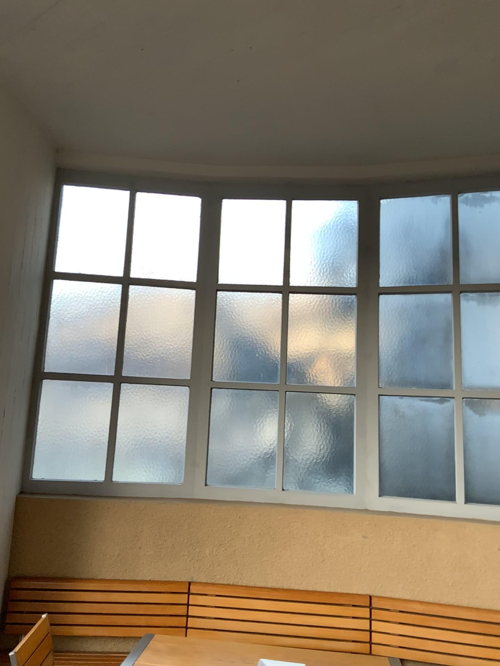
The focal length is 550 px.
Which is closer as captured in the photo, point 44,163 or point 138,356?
point 44,163

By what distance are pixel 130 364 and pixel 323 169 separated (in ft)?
6.23

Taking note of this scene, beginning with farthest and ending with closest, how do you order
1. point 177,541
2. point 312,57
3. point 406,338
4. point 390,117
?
1. point 406,338
2. point 177,541
3. point 390,117
4. point 312,57

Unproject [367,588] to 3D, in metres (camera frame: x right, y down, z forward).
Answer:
(0.70, 1.56, 3.28)

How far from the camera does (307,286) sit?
12.7 feet

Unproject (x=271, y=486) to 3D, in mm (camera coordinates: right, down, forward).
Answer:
(144, 1062, 3646)

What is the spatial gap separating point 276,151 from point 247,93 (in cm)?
65

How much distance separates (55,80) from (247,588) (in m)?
3.12

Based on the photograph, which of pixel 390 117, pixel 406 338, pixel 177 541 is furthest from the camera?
pixel 406 338

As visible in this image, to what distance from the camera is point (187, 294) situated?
3.93 m

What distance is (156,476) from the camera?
366 cm

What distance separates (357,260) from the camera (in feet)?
12.7

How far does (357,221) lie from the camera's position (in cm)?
391

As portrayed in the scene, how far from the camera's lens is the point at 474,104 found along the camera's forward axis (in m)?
3.03

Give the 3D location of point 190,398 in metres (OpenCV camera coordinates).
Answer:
(-0.40, 0.50, 3.79)

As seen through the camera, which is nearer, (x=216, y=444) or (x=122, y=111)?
(x=122, y=111)

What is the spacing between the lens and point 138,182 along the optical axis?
3971 mm

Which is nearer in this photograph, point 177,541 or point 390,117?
point 390,117

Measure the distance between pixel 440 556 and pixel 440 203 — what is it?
7.49 feet

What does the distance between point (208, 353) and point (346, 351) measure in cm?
95

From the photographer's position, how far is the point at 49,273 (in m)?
3.74

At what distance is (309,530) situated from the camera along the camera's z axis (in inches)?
135

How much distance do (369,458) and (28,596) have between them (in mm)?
2218
